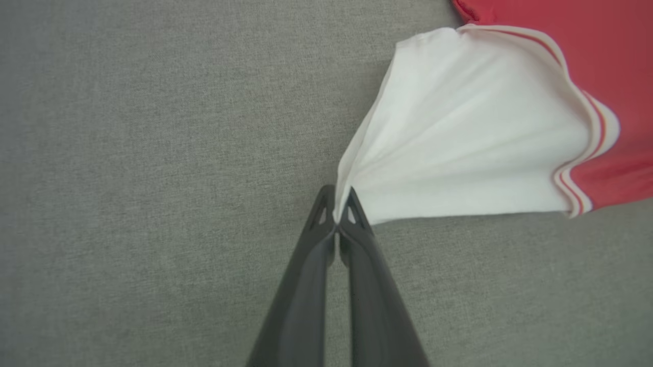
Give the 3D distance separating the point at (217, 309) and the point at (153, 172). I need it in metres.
Measured point to point, the point at (217, 309) and the point at (153, 172) are 0.090 meters apart.
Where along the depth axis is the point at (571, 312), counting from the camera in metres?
The z-distance from the camera to the point at (571, 312) is 0.154 meters.
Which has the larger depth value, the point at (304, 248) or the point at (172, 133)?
Given the point at (304, 248) and the point at (172, 133), the farther one from the lens is the point at (172, 133).
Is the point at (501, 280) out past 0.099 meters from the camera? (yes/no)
yes
